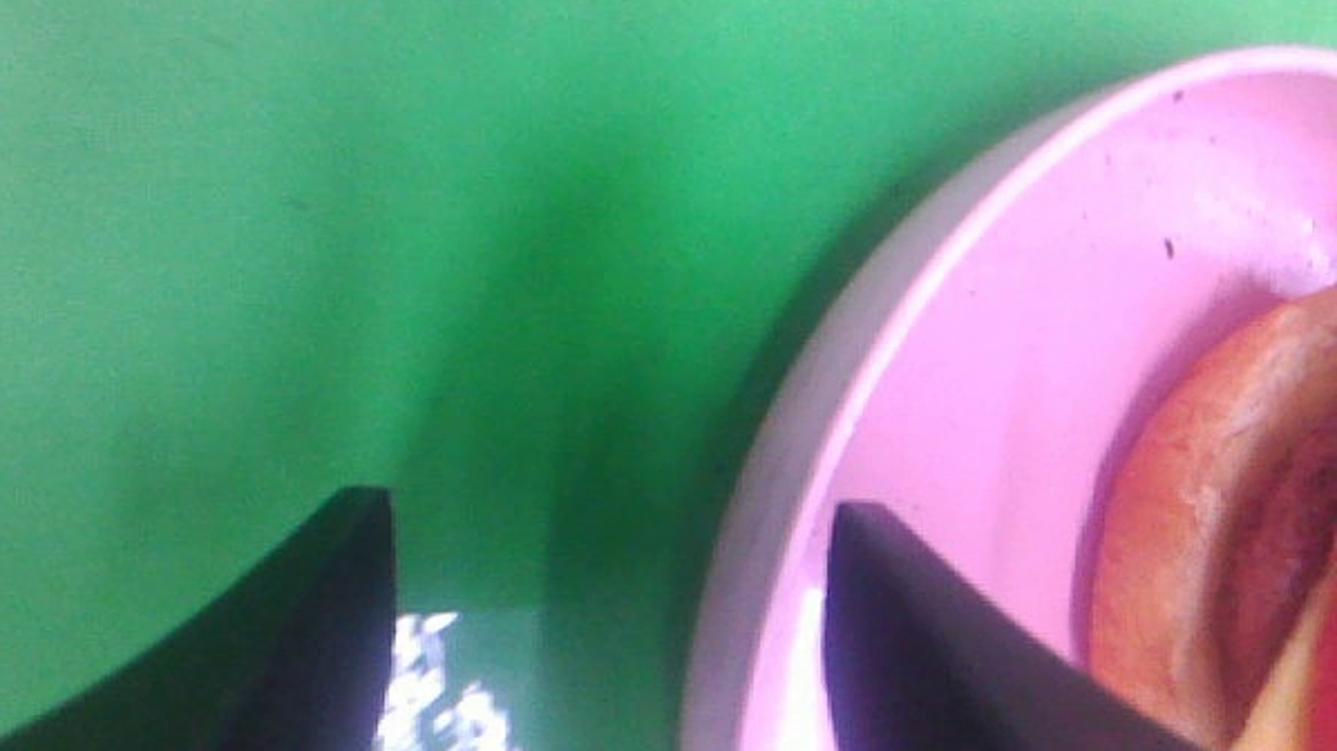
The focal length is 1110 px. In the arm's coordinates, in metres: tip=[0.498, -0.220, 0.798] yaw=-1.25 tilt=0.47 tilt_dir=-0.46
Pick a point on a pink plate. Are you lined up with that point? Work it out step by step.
Pink plate: pixel (911, 459)
Where the gripper would land: (547, 516)
Gap right in the image ≈ 0.055 m
Gap up in the image ≈ 0.005 m
Image right, in the arm's axes = (cos(yaw), sin(yaw)) = (cos(-1.25), sin(-1.25)) = (0.315, -0.949)
Image up, in the arm's axes = (-sin(yaw), cos(yaw)) = (0.949, 0.315)
Move = gap right · image right + gap up · image up = 0.055 · (0.315, -0.949) + 0.005 · (0.949, 0.315) = (0.022, -0.051) m
Goal = tip + move = (0.498, -0.220) + (0.022, -0.051) = (0.520, -0.271) m
Length of the move = √(0.022² + (-0.051)²) = 0.056 m
Lined up (within 0.02 m)? 0.056 ≥ 0.02, so no
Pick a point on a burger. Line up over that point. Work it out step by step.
Burger: pixel (1224, 571)
Where the gripper would land: (547, 516)
Gap right in the image ≈ 0.104 m
Gap up in the image ≈ -0.013 m
Image right, in the arm's axes = (cos(yaw), sin(yaw)) = (cos(-1.25), sin(-1.25)) = (0.315, -0.949)
Image up, in the arm's axes = (-sin(yaw), cos(yaw)) = (0.949, 0.315)
Move = gap right · image right + gap up · image up = 0.104 · (0.315, -0.949) + (-0.013) · (0.949, 0.315) = (0.020, -0.103) m
Goal = tip + move = (0.498, -0.220) + (0.020, -0.103) = (0.518, -0.323) m
Length of the move = √(0.020² + (-0.103)²) = 0.105 m
Lined up already (within 0.02 m)? 0.105 ≥ 0.02, so no
